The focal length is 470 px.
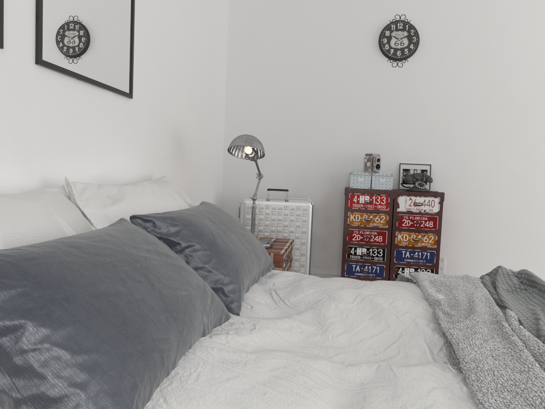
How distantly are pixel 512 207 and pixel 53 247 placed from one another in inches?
147

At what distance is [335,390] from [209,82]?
2.91 m

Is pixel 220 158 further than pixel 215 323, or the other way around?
pixel 220 158

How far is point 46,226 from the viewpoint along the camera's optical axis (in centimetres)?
117

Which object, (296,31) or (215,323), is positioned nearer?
(215,323)

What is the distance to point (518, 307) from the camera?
1772 millimetres

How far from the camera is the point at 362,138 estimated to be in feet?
13.0

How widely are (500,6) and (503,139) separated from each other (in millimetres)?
1053

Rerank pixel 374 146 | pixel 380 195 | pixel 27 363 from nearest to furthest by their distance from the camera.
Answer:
1. pixel 27 363
2. pixel 380 195
3. pixel 374 146

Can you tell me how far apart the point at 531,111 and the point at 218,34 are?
2580mm

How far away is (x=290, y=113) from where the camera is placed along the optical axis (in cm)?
404

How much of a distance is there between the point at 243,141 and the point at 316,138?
4.66ft

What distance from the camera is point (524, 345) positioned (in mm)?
1362

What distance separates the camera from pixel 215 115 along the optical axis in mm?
3831

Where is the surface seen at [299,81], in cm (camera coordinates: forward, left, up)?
(401, -23, 104)

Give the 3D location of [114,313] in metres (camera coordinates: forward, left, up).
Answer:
(0.90, 0.30, -0.21)

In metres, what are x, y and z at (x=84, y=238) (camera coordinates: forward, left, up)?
(1.11, 0.44, -0.08)

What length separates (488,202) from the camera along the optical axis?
386 centimetres

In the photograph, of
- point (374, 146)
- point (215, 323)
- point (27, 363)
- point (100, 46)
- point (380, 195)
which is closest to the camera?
point (27, 363)

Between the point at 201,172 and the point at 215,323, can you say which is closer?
the point at 215,323

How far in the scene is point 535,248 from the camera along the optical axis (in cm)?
383

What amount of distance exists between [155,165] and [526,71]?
302cm

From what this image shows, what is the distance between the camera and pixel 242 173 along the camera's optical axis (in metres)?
4.13
